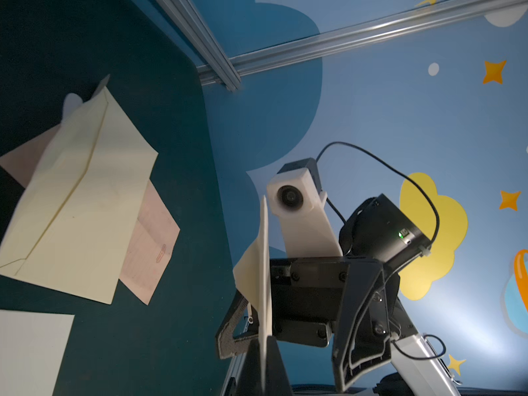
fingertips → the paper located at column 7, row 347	7.9in
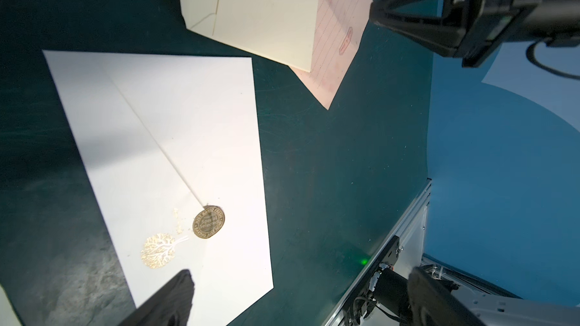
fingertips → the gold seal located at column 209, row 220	4.1in
